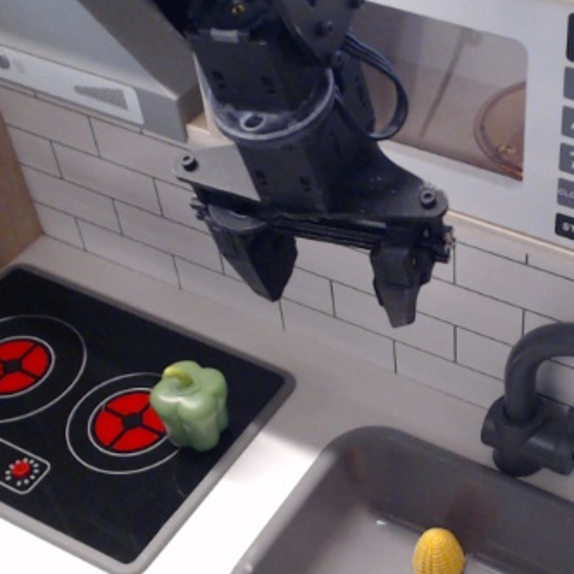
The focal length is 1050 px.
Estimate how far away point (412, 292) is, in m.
0.38
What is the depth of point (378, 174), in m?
0.37
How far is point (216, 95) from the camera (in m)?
0.34
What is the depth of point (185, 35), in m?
0.31
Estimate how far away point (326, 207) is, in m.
0.36
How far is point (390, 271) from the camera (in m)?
0.37
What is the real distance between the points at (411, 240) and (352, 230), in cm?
2.5
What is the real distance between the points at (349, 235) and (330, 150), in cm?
4.0
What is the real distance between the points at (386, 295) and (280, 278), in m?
0.06
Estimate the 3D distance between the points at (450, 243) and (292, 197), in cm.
5.9
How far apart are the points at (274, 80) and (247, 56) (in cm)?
1.1
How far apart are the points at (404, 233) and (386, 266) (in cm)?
1.4
